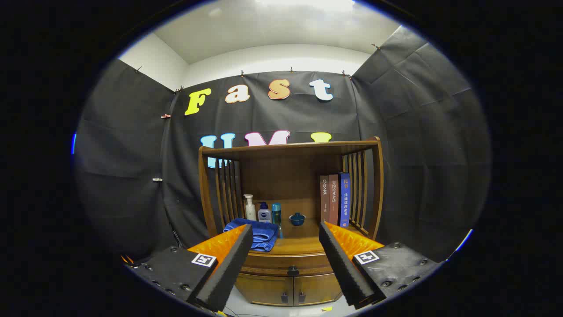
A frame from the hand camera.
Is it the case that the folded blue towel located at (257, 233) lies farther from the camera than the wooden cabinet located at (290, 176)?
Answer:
Nope.
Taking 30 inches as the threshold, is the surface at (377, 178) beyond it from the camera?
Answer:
Nope.
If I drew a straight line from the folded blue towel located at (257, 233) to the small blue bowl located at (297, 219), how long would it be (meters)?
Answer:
Roughly 0.237 meters.
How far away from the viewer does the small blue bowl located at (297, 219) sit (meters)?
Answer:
Around 0.616 meters.
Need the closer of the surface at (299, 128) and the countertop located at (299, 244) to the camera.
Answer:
The countertop located at (299, 244), it seems.
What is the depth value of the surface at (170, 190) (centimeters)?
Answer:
Roughly 104.4 centimeters from the viewpoint.
